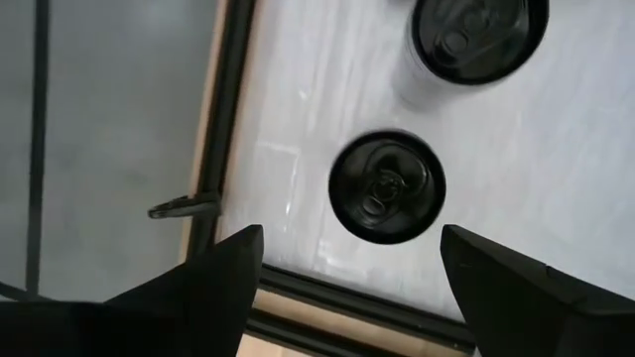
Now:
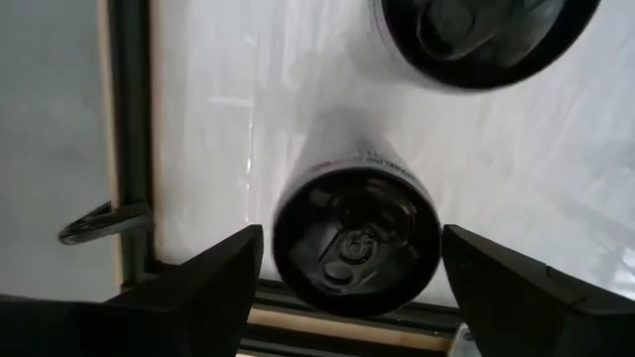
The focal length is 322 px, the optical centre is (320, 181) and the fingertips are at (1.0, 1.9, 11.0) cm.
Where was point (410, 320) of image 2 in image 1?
[430, 328]
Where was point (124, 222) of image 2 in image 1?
[199, 205]
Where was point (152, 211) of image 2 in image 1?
[220, 202]
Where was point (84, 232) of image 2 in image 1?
[168, 210]
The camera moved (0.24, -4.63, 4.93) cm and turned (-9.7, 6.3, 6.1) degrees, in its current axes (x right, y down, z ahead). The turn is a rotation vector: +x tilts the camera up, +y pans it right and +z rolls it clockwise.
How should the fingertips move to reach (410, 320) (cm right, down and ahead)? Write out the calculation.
Match in image 1: (430, 328)
Lens distortion: small
Without the rotation = (430, 328) rotated by (9.7, -6.3, -6.1) degrees = (398, 254)
Shift in y = 254 - 320 = -66 px
Pixels from centre = 254 - 181 = 73 px
Depth = (focal length · move down - pixels from centre · move ahead) / shift = (322 · (-4.63) - 73 · 4.93) / (-66) = (-1490.86 - 359.89) / (-66) = -1850.75 / (-66) = 28.0 cm
Right of the camera = (x - centre x) · depth / focal length = (410 - 320) · 28.0 / 322 = 7.8 cm
Down from the camera = (y - centre y) · depth / focal length = (320 - 181) · 28.0 / 322 = 12.1 cm
From the fingertips = (right, down, depth) - fingertips = (7.8, 12.1, 28.0) - (1.0, 1.9, 11.0) = (6.8, 10.2, 17.0) cm
Would closing now pinch that exact spot? no
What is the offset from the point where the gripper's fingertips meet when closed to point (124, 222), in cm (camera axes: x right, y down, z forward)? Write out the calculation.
Match in image 1: (199, 205)
Lens distortion: small
Without the rotation = (199, 205) rotated by (9.7, -6.3, -6.1) degrees = (157, 166)
Shift in y = 166 - 222 = -56 px
Pixels from centre = 166 - 181 = -15 px
Depth = (focal length · move down - pixels from centre · move ahead) / shift = (322 · (-4.63) - (-15) · 4.93) / (-56) = (-1490.86 - (-73.95)) / (-56) = -1416.91 / (-56) = 25.3 cm
Right of the camera ≈ -15.5 cm
Down from the camera ≈ 3.3 cm
From the fingertips = (right, down, depth) - fingertips = (-15.5, 3.3, 25.3) - (1.0, 1.9, 11.0) = (-16.5, 1.4, 14.3) cm
Would closing now pinch that exact spot? no
